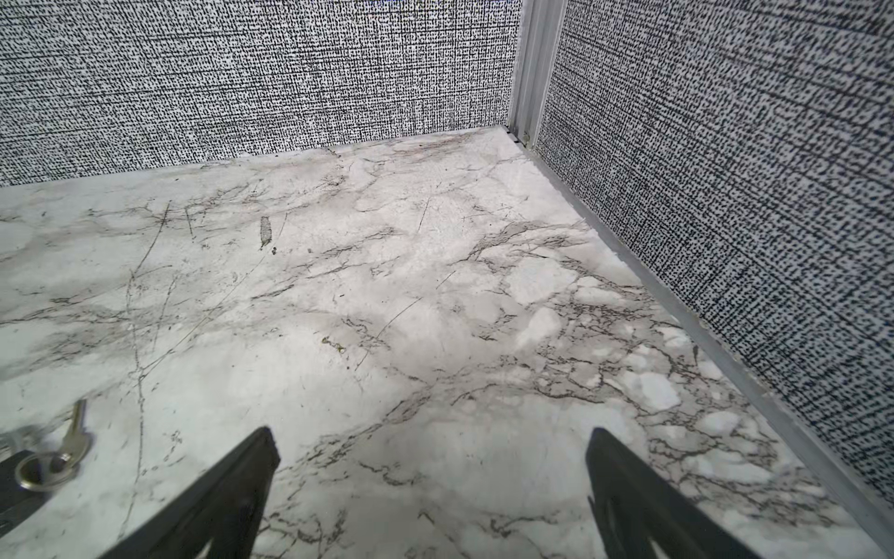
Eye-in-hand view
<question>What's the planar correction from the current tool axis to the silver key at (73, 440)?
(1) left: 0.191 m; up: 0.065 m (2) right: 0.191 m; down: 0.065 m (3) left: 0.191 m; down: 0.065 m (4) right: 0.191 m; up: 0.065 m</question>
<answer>(3)</answer>
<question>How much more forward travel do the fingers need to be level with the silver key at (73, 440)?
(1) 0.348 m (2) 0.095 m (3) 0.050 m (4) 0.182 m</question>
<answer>(3)</answer>
